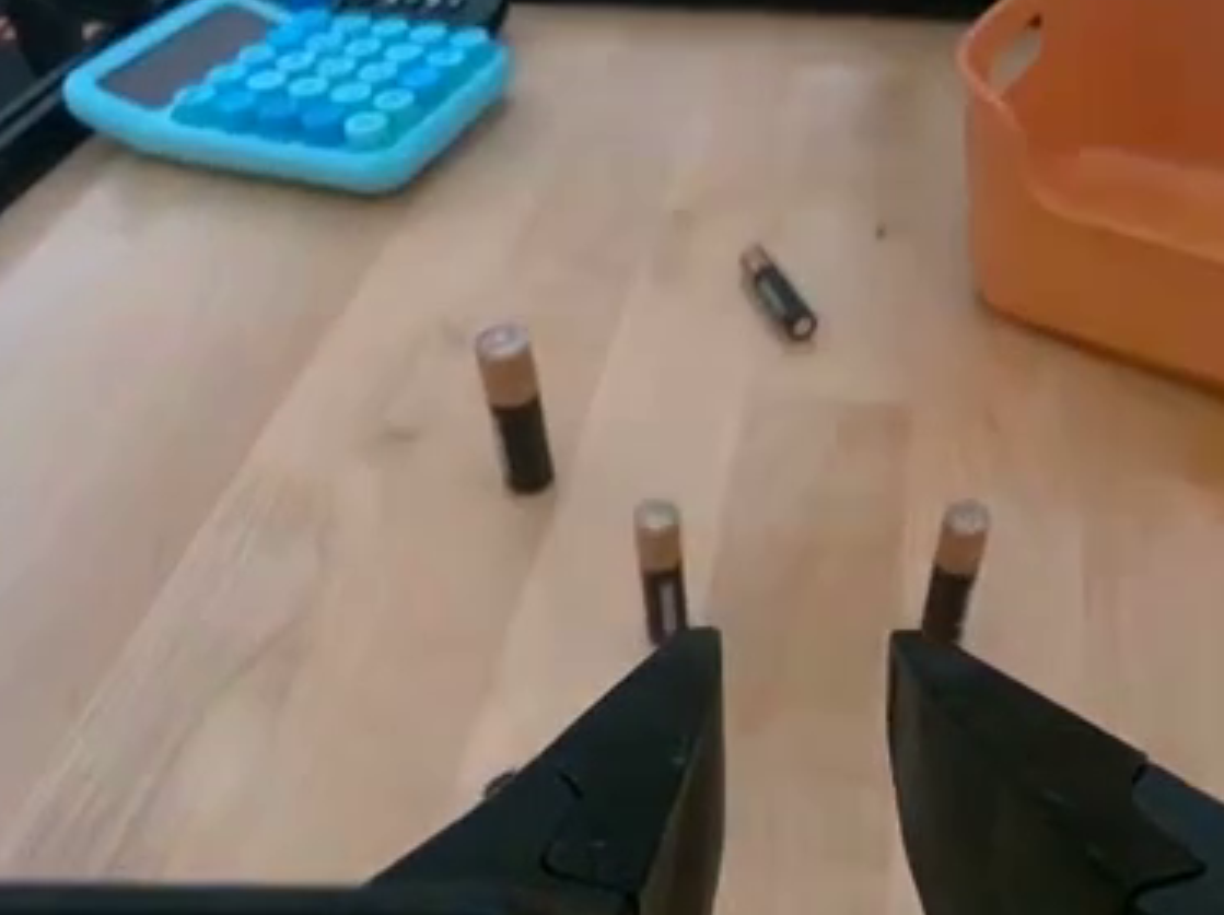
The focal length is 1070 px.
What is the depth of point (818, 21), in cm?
51.0
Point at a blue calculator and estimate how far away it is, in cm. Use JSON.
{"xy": [323, 93], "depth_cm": 41.1}
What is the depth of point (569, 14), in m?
0.518
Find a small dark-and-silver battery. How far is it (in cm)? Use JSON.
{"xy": [766, 283], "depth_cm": 35.1}
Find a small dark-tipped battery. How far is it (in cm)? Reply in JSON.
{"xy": [503, 339], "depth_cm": 26.6}
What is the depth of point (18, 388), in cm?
33.1
